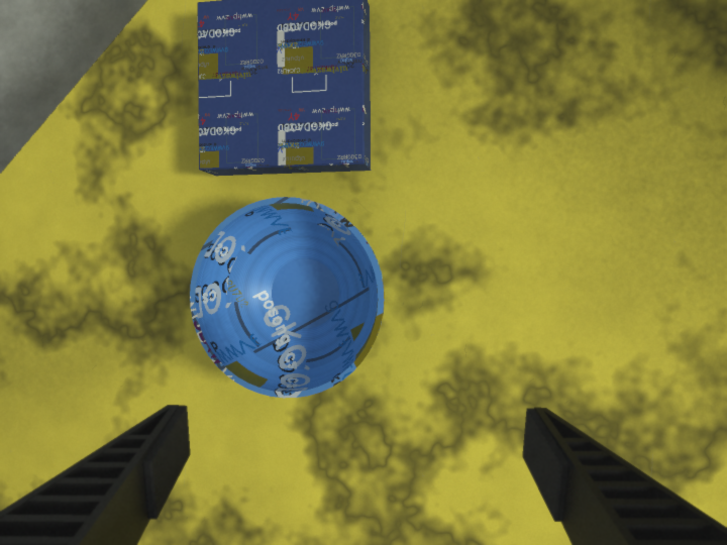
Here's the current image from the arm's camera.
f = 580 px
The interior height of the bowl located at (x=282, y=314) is 4.2 cm.
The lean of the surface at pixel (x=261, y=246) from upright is 46°.
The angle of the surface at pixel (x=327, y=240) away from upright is 47°.
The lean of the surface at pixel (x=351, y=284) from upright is 51°.
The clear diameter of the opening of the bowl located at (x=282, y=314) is 10.1 cm.
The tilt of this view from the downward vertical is 9°.
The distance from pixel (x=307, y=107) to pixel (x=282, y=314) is 12.3 cm.
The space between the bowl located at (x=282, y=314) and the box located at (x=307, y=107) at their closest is 2.3 cm.
